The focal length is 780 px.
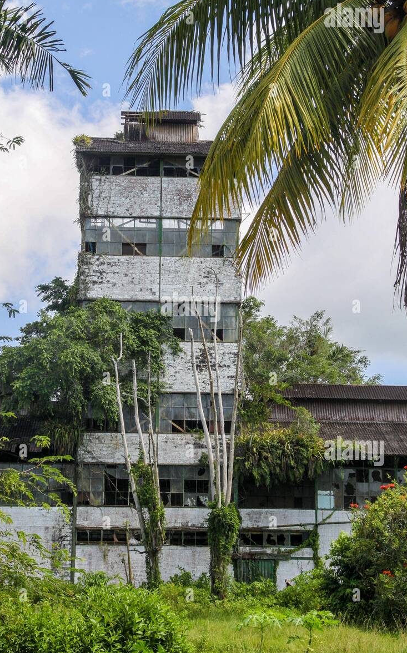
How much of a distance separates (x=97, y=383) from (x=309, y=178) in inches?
796

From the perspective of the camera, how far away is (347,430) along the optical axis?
27152 mm

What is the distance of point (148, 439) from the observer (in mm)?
27455

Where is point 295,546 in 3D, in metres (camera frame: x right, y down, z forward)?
(3.09, 7.39, 26.23)

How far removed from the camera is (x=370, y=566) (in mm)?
16286

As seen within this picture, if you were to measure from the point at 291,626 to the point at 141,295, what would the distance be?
15346 mm

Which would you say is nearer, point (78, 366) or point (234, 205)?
point (234, 205)

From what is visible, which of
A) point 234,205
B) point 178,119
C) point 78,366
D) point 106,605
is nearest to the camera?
point 234,205

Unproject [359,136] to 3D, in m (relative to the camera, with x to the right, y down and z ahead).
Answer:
(1.37, -1.67, 6.92)

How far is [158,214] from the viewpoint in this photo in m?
29.5

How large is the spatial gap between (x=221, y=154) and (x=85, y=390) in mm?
20833

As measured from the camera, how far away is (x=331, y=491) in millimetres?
26438

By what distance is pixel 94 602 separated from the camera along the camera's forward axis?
27.0 ft

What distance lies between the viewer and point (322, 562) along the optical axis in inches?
873

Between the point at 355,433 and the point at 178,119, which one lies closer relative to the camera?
the point at 355,433

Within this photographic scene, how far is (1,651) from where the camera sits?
8149mm

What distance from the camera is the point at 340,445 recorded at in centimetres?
2606

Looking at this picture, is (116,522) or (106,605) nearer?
(106,605)

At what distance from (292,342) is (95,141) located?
1365cm

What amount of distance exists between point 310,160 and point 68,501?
22384mm

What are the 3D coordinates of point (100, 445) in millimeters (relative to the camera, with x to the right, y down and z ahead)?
(-3572, 4131, 27067)

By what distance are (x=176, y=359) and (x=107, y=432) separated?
3554mm

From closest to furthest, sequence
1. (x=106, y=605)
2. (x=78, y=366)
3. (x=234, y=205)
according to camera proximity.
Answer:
(x=234, y=205) → (x=106, y=605) → (x=78, y=366)
